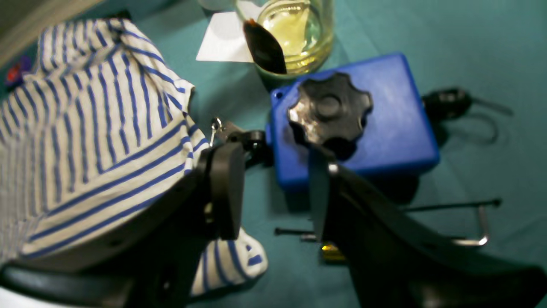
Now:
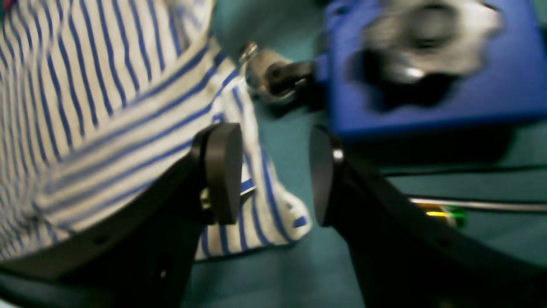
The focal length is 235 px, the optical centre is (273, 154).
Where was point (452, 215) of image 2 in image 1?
hidden
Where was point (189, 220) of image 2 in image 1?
on the gripper
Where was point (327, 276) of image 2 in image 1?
out of view
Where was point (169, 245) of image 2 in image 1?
on the gripper
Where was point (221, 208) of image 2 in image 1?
on the gripper
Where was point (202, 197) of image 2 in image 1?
on the gripper
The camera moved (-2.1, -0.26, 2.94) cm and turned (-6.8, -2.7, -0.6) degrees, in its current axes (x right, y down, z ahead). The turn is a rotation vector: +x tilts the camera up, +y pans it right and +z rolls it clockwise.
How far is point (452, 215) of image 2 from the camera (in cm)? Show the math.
Same point in image 1: hidden, so can't triangulate
Depth: about 15.1 cm
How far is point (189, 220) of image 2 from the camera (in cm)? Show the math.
Same point in image 1: it moves with the camera, so can't triangulate
Depth: about 8.1 cm
